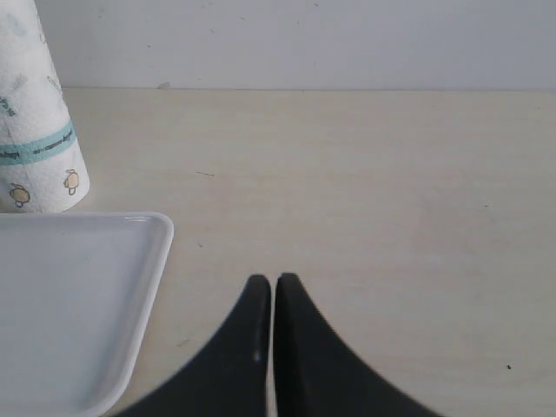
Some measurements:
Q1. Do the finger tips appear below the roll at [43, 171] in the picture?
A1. Yes.

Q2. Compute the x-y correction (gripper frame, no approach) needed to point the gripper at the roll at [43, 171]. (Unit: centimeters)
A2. The gripper should go 21.0 centimeters left and 5.0 centimeters down.

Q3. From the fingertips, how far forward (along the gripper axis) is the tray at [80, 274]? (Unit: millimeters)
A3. About 211 millimeters along the axis.

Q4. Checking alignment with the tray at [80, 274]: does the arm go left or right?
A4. I'm going with left.

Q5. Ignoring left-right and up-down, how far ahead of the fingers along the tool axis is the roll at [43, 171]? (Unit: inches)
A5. 11.0 inches or so.

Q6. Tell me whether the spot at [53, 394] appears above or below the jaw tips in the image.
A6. In the image, the spot at [53, 394] is below the jaw tips.

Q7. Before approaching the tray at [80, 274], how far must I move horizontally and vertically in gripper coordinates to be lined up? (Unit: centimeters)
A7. The in-plane displacement from the gripper axis to the tray at [80, 274] amounts to 15.9 centimeters left and 11.7 centimeters down.

